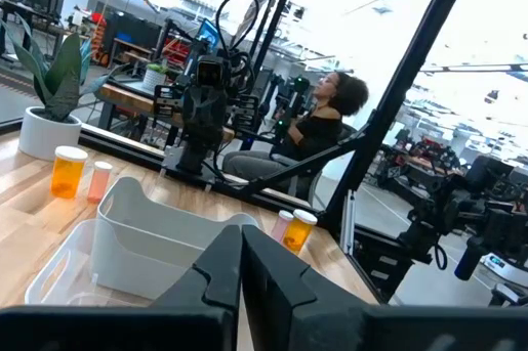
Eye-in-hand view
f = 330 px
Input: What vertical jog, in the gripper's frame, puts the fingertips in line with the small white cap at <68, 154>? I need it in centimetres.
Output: 6.9 down
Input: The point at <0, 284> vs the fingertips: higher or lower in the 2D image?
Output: lower
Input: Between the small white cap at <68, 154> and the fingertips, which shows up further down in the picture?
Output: the fingertips
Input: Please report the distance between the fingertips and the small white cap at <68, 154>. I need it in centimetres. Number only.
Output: 44.3
